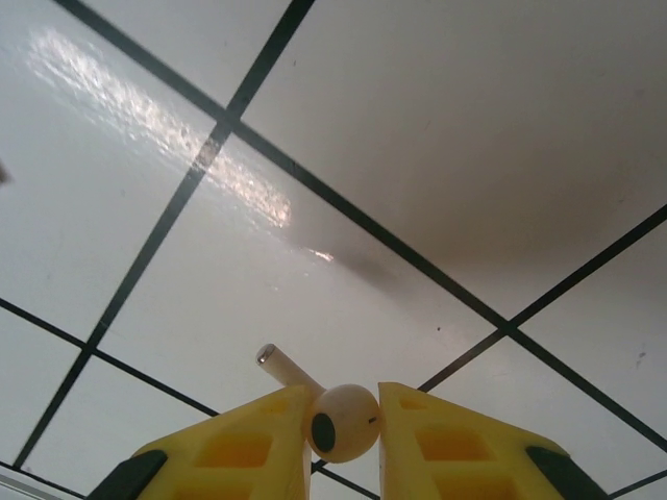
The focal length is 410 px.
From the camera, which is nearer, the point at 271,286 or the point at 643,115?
the point at 643,115

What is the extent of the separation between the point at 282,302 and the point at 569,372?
0.096 meters

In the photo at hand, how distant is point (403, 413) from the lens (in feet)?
0.243

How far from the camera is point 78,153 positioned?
106mm

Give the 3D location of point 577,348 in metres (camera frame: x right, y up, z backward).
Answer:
(0.076, -0.029, -0.127)

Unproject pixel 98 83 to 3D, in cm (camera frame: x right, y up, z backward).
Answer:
(-5.6, 4.1, -9.7)

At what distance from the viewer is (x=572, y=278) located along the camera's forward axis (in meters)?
0.115

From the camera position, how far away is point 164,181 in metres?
0.109

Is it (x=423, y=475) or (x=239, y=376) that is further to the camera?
(x=239, y=376)

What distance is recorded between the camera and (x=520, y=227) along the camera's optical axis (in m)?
0.108

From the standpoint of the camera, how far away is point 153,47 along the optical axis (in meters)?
0.092

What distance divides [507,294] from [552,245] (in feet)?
0.062

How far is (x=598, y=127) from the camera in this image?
9.4 centimetres

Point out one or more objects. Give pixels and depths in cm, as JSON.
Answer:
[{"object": "white tiled tabletop", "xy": [469, 125], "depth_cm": 9.6}, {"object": "table", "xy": [438, 156], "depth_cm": 10.0}, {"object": "pale cream earbud", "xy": [344, 425], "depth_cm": 8.0}]

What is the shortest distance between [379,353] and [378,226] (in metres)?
0.047

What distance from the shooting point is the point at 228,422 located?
7.2 centimetres

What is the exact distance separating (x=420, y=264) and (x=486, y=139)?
3.7cm
